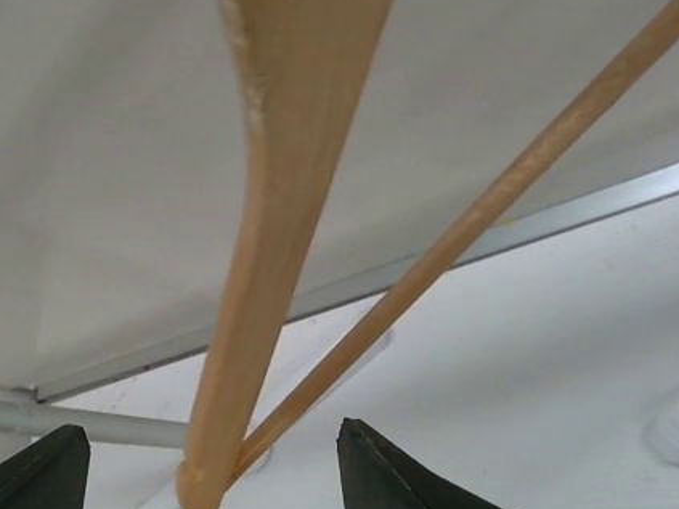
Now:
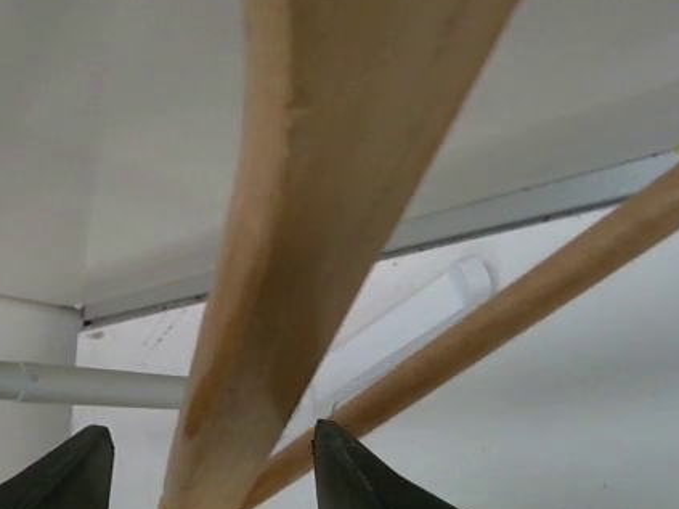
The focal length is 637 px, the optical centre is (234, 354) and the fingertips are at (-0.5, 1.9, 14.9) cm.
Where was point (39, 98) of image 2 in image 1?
[31, 196]
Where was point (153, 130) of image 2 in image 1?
[117, 219]
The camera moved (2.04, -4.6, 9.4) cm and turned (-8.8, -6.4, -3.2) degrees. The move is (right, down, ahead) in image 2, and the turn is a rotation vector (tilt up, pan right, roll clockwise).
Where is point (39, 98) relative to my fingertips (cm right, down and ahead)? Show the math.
In image 1: (31, 196)
Lens distortion: small
With the camera's turn undone = (31, 196) rotated by (8.8, 6.4, 3.2) degrees = (111, 84)
Parallax in x = 111 - 39 = 72 px
Pixels from centre = 111 - 234 = -123 px
Depth = (focal length * move right - pixels from centre * move ahead) / parallax = (637 * 2.04 - (-123) * 9.4) / 72 = (1299.48 - (-1156.2)) / 72 = 2455.68 / 72 = 34.1 cm
Right of the camera ≈ -10.6 cm
Down from the camera ≈ -13.9 cm
From the fingertips = (right, down, depth) - fingertips = (-10.6, -13.9, 34.1) - (-0.5, 1.9, 14.9) = (-10.1, -15.8, 19.2) cm
If I closed now, would that point be between the fingertips? no
